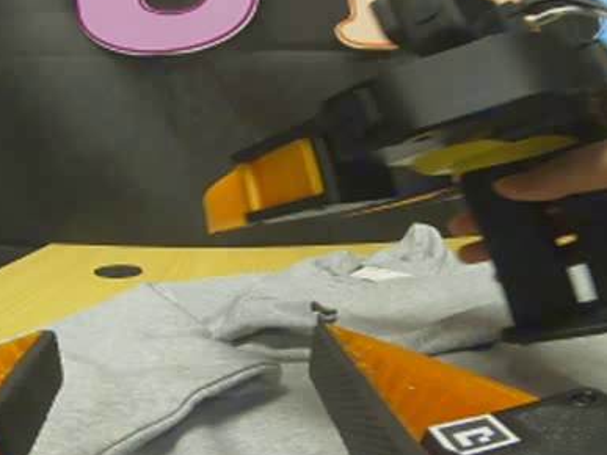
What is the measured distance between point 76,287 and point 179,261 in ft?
0.508

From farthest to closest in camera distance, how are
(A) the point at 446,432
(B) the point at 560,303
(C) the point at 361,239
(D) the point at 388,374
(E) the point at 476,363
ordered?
(C) the point at 361,239
(E) the point at 476,363
(B) the point at 560,303
(D) the point at 388,374
(A) the point at 446,432

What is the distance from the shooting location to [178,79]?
0.593 meters

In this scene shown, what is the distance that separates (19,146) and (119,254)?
0.710 ft

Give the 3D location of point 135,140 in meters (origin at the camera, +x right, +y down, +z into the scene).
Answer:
(-0.212, -0.124, 0.600)

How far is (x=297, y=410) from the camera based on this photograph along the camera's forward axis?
228 millimetres

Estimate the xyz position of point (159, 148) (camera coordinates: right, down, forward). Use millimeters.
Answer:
(-182, -113, 608)

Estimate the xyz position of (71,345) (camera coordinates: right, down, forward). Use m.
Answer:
(-0.134, 0.086, 0.273)

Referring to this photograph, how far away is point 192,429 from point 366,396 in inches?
4.68

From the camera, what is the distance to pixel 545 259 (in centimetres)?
19.0

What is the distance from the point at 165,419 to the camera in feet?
0.621

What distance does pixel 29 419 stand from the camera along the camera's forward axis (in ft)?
0.359

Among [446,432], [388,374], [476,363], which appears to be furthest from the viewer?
[476,363]

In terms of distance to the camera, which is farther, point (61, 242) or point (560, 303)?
point (61, 242)

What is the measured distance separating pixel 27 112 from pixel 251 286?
40.7 cm

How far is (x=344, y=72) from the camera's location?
2.069 feet

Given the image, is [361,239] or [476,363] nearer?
[476,363]

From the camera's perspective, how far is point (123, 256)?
0.587 meters

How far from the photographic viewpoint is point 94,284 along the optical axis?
1.553 ft

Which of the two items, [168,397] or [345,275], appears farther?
[345,275]

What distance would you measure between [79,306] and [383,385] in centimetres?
35.4

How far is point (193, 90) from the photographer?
599 millimetres

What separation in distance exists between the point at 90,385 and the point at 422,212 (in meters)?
0.570
